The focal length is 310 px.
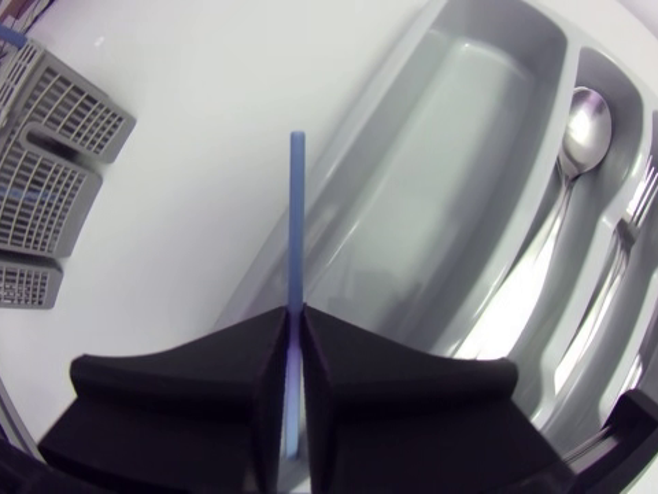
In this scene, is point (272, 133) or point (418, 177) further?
point (272, 133)

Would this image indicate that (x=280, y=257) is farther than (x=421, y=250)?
No

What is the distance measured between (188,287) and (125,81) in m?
0.230

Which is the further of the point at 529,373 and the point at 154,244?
the point at 154,244

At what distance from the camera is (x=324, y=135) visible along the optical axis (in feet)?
0.618

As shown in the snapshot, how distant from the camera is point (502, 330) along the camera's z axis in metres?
0.151

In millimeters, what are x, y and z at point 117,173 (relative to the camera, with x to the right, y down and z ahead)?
(-179, -61, 216)

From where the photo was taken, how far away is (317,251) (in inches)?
6.55

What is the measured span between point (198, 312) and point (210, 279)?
0.93 inches

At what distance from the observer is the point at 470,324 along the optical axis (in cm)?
11.4

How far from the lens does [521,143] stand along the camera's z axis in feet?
0.487

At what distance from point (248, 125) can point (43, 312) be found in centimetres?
28.5

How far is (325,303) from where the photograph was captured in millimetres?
172

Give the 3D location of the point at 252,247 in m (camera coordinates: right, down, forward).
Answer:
(-0.046, 0.001, 0.186)

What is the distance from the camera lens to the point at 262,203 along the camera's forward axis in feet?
0.619

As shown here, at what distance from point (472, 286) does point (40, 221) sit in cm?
29.6

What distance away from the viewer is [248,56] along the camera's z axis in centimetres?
20.9

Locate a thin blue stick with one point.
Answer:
(296,206)
